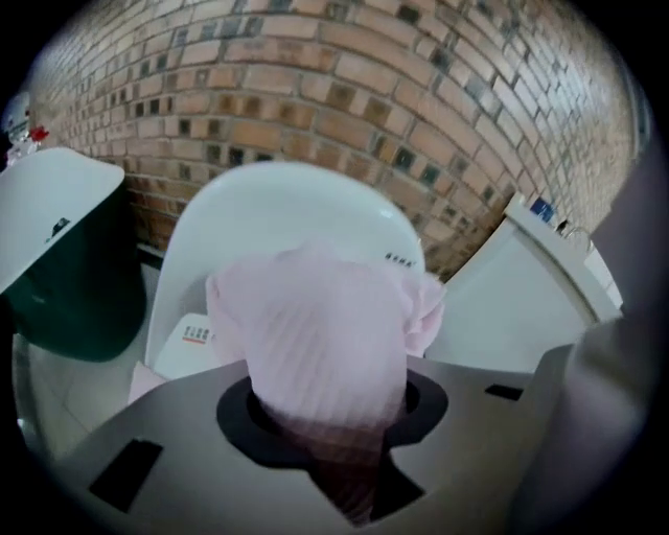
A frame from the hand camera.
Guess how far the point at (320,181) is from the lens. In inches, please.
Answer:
7.2 in
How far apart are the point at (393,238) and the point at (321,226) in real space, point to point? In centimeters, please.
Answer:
10.2 cm
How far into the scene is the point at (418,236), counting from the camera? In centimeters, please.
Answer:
43.7 cm
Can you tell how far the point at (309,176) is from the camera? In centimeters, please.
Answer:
17.9 cm
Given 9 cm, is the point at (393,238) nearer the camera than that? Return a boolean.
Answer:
false
